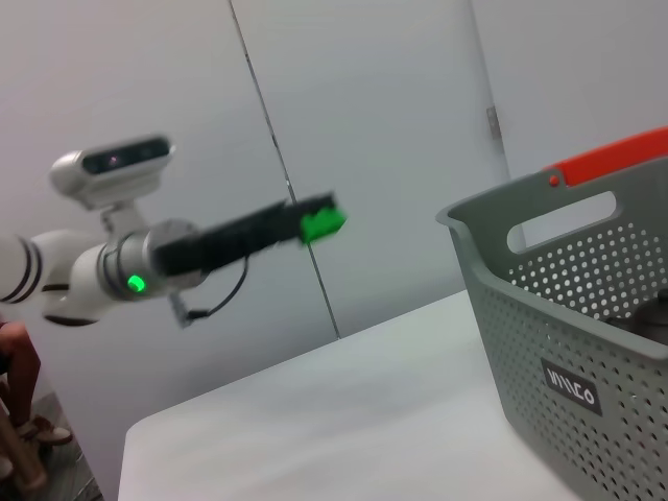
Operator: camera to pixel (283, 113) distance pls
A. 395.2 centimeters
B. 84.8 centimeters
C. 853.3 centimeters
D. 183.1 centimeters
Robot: B.
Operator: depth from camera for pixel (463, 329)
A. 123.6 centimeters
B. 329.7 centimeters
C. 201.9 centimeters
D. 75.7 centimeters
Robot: D.
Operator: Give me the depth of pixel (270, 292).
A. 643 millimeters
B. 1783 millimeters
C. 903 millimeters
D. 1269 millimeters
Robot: C.
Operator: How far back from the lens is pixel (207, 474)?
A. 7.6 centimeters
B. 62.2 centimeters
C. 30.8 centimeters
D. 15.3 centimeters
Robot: B.
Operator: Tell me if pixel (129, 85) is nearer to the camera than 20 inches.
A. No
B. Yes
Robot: A.
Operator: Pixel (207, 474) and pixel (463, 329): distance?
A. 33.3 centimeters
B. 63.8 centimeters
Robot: A.
